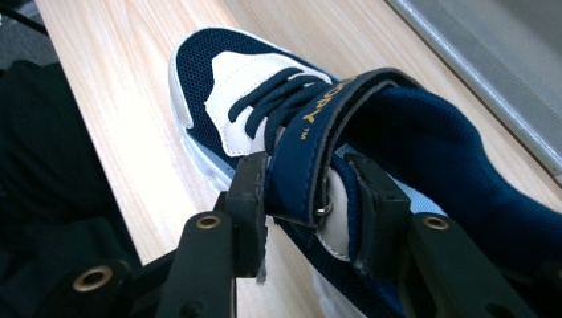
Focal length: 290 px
**How far off is point [244, 220] from point [68, 174] (m)?**
0.297 m.

**How far away from the viewer does point [394, 196] sit (m)?**
0.075 m.

**Point [68, 174] or point [155, 225]: which one is farther away from the camera?**
Point [68, 174].

**How far into the scene is point [457, 36], counting from the camera (m)?**
0.206 m.

**Give me the depth of point [338, 204]. I need it in m.**
0.088 m.

**whats closer to the camera point [166, 44] or point [244, 220]**
Point [244, 220].

**If you measured straight from point [338, 204] to point [394, 196] with a ruler, what would you get (m)?**
0.018 m.

**what is distance between point [166, 44] and point [155, 225]
I need it in m.**
0.138 m.

